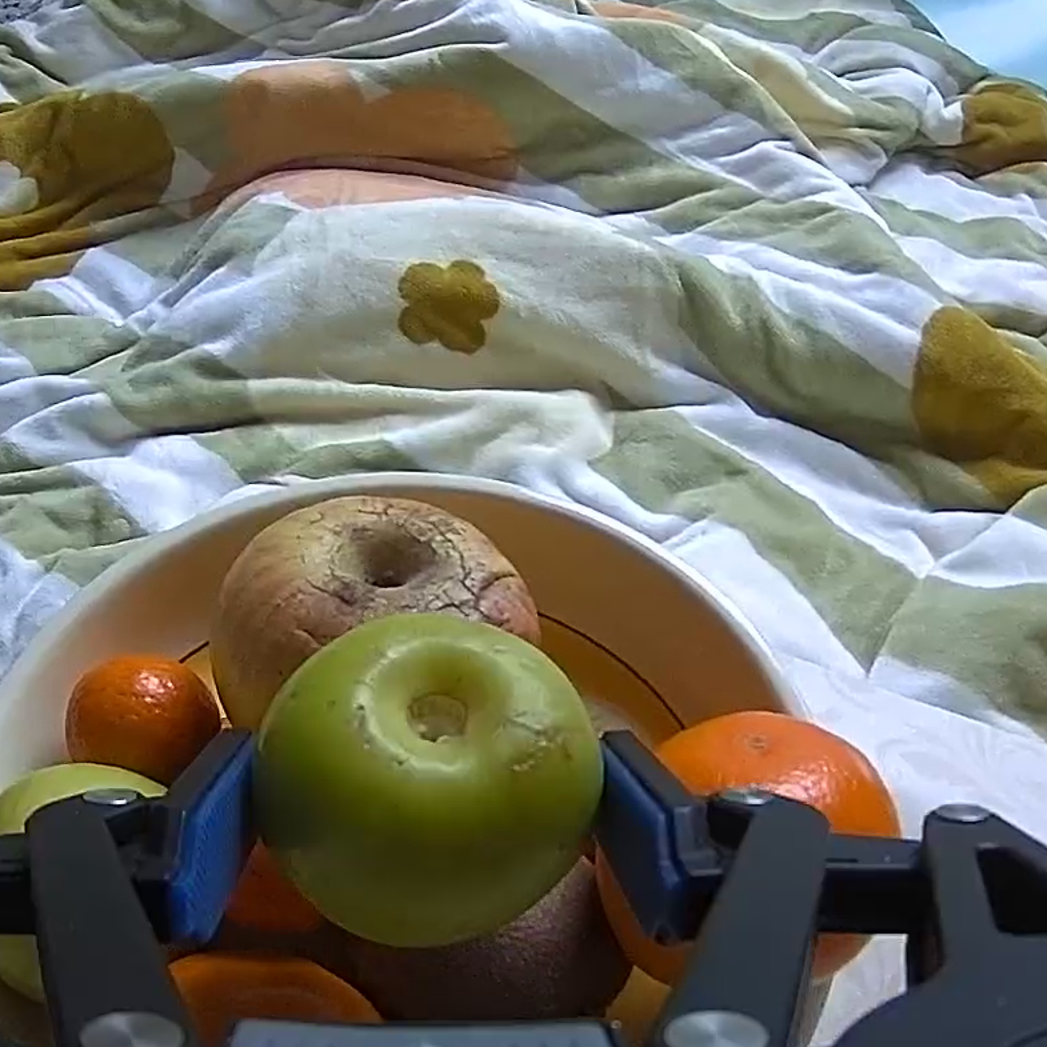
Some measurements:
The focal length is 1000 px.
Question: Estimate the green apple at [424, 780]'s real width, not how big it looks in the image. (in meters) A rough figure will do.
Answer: 0.04m

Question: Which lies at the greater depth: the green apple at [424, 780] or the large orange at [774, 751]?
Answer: The large orange

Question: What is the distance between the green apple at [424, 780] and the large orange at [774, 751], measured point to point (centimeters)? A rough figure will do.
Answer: 8cm

